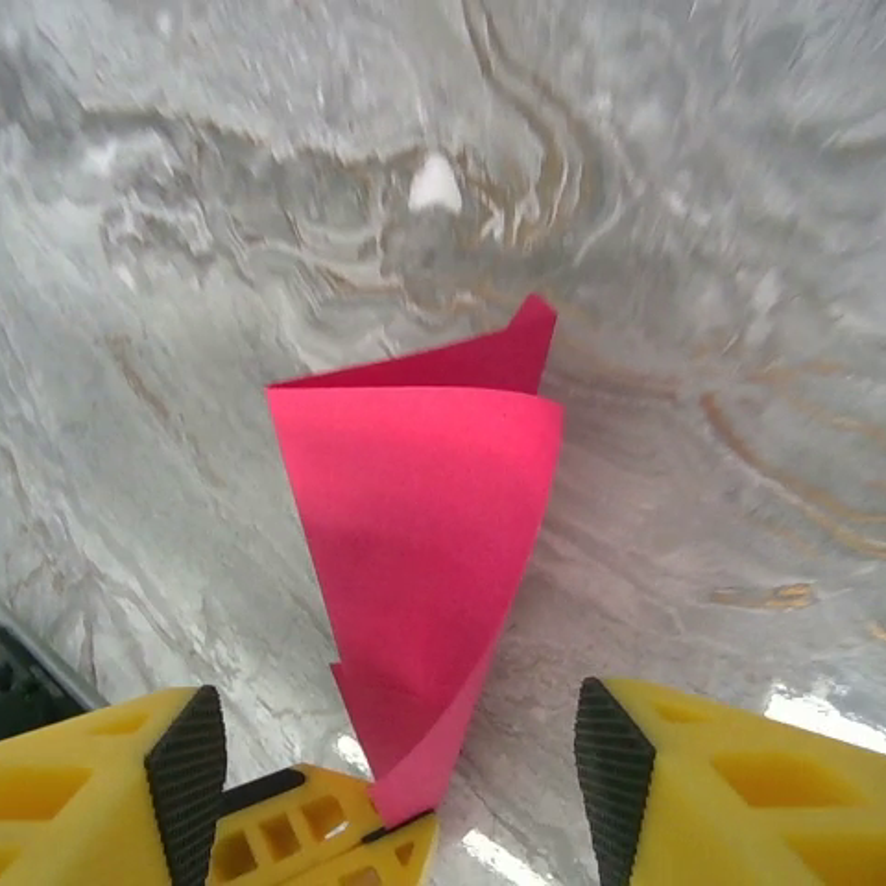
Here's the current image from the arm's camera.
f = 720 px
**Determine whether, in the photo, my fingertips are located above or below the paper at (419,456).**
Below.

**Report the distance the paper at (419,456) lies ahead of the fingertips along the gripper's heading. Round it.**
Roughly 9 cm.

